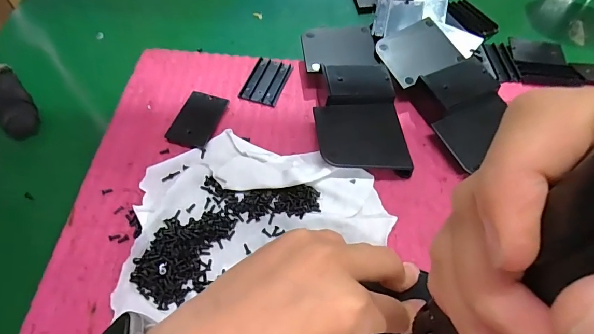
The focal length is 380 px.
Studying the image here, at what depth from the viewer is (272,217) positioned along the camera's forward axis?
0.284 metres

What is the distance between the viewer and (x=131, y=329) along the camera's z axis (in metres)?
0.178

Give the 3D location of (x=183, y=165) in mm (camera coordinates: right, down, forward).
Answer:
(-91, -1, 305)

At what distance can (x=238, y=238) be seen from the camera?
278 mm

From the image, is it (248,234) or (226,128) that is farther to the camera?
(226,128)

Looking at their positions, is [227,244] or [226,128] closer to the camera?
[227,244]

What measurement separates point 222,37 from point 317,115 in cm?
16.4

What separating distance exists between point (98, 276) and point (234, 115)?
0.539 feet

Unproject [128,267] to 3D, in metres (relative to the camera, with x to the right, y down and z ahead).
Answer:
(-0.115, 0.069, 0.260)

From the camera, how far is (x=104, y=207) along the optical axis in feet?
0.947

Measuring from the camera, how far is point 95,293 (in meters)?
0.258

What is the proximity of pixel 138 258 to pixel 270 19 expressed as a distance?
288 mm

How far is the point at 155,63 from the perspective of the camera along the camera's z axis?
0.368 metres

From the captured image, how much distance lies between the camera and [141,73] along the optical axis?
359mm

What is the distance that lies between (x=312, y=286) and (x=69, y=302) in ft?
0.601

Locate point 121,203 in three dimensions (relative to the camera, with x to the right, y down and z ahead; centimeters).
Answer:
(-13.5, 2.8, 29.1)

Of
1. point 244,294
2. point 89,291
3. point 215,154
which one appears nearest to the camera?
point 244,294

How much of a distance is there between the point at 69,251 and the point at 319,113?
0.213 m

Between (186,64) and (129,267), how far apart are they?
203 millimetres

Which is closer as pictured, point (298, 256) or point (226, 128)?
point (298, 256)

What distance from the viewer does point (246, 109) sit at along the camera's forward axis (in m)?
0.341

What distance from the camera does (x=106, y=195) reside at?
293 millimetres

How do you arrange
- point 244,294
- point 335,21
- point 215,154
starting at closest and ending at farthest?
point 244,294
point 215,154
point 335,21
